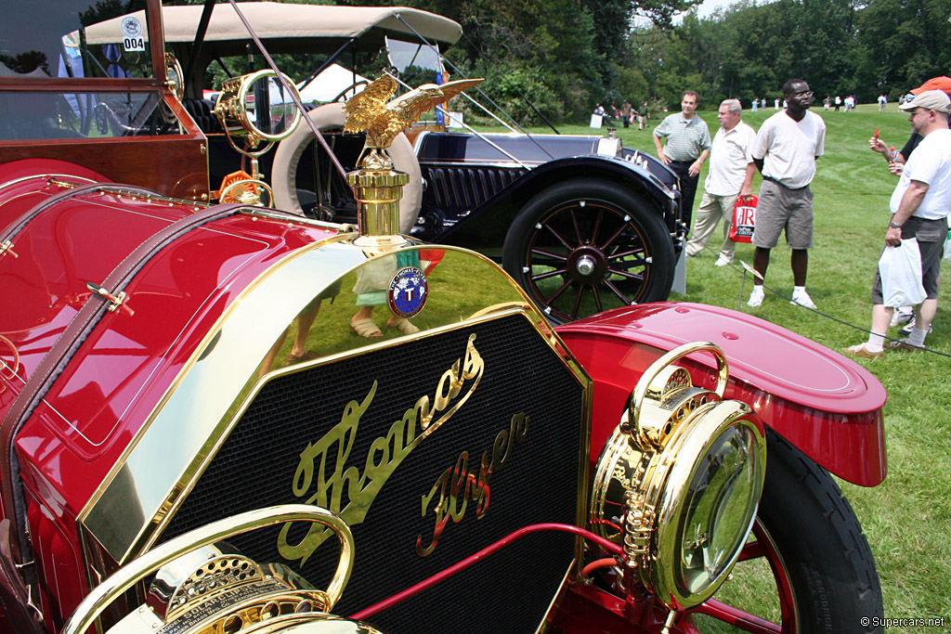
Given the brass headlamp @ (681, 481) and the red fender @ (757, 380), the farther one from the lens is the red fender.
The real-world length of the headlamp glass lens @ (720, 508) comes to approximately 9.1 inches.
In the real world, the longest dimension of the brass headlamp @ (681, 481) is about 13.5 inches.
